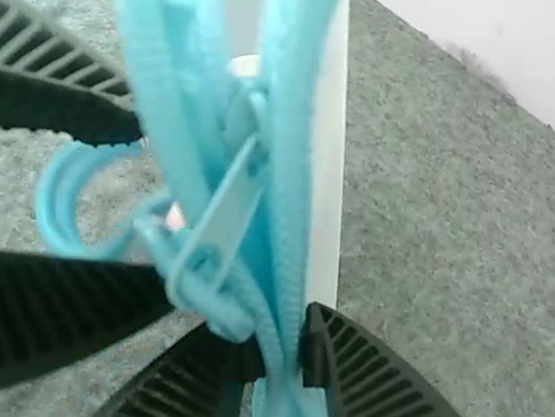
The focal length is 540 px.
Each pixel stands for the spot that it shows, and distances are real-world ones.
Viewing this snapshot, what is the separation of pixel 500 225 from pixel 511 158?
2.30 inches

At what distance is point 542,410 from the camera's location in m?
0.26

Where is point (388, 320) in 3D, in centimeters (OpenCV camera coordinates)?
(5.8, 5.8, 27.6)

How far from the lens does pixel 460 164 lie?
34.1cm

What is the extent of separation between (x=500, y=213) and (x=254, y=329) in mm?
257

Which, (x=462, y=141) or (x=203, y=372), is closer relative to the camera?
(x=203, y=372)

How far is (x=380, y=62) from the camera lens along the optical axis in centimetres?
38.1

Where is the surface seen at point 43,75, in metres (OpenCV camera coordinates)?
(-0.047, -0.027, 0.113)

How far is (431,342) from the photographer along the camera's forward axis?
273mm

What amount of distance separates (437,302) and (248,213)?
213mm

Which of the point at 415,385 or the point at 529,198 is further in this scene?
the point at 529,198

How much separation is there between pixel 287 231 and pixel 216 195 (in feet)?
0.05

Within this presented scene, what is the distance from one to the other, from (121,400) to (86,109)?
61 millimetres

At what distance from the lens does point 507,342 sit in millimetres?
281

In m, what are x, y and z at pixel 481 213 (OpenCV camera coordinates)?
(0.126, 0.003, 0.323)

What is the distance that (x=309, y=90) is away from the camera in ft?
0.31

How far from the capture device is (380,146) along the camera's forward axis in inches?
13.29

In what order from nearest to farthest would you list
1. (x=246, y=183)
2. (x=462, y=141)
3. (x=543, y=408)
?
(x=246, y=183)
(x=543, y=408)
(x=462, y=141)

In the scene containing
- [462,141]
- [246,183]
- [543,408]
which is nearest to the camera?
[246,183]

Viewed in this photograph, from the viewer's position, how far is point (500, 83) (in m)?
0.41

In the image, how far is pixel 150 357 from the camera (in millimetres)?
249

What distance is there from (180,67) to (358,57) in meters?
0.31
